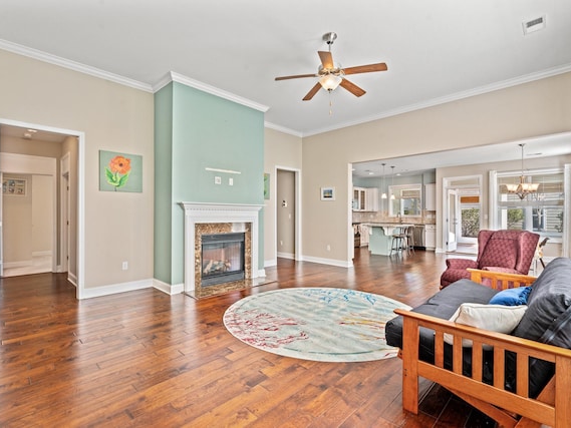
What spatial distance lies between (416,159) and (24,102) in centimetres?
809

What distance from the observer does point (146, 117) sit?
180 inches

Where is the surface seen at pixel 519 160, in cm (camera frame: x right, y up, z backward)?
(635, 144, -822)

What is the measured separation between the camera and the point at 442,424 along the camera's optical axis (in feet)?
5.51

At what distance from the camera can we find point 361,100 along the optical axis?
5.09 meters

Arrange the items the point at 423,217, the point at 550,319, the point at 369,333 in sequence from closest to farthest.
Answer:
the point at 550,319, the point at 369,333, the point at 423,217

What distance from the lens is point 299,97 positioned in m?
5.02

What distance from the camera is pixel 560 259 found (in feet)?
7.75

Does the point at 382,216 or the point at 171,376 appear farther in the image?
the point at 382,216

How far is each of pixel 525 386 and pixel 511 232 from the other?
343 cm

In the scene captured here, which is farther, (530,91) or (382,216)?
(382,216)

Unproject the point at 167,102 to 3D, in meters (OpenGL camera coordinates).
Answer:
(-1.75, 1.64, -4.38)

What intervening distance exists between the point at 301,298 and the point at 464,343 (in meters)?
2.56

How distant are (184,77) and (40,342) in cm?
358

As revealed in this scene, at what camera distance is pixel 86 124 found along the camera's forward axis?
402 centimetres

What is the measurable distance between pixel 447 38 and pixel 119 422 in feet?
14.6

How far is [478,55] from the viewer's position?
3675 mm

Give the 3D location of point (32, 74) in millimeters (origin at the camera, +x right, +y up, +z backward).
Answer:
(-3102, 1710, -3613)

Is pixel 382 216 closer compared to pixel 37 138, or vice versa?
pixel 37 138

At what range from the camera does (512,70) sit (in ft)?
13.2

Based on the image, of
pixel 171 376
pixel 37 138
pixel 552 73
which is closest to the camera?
pixel 171 376

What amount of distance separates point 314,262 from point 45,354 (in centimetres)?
522

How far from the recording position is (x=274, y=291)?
4.44 meters
